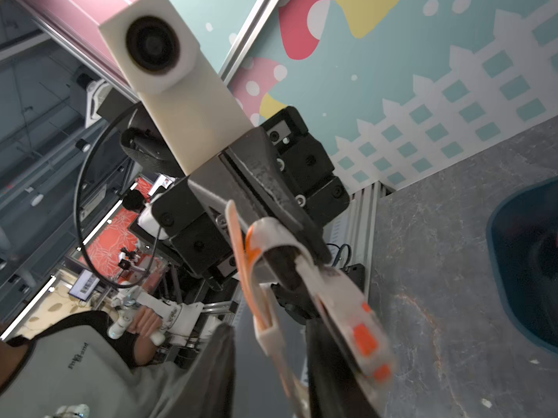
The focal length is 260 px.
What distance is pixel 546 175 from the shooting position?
0.408 m

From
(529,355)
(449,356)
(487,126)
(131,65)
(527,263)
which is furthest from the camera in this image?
(487,126)

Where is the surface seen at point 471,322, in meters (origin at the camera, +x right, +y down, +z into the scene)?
(0.256, 0.140, 0.370)

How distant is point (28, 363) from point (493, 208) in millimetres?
1195

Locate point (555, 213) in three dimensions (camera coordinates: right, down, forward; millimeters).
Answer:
(352, 5, 351)

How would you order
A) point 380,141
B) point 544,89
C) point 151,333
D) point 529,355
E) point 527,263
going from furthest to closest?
point 151,333, point 380,141, point 544,89, point 527,263, point 529,355

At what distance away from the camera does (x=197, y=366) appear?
66 millimetres

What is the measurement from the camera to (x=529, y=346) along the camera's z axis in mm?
315

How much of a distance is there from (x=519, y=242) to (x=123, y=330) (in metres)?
1.040

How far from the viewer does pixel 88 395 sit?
0.792 meters

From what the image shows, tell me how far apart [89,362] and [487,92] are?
119.8 cm

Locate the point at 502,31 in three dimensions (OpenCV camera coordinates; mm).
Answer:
(326, -243, 384)

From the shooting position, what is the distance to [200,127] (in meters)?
0.132

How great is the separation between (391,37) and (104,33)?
1.514 ft

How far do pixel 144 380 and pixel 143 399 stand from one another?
0.054 meters

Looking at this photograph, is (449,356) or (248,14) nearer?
(449,356)

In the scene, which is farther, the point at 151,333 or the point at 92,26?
the point at 151,333

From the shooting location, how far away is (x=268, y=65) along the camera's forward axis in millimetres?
535

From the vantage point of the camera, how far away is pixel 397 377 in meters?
0.399

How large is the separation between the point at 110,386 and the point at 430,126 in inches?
43.33

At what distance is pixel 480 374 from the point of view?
0.333 m

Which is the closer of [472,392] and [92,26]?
[472,392]

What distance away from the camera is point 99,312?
92.4 cm
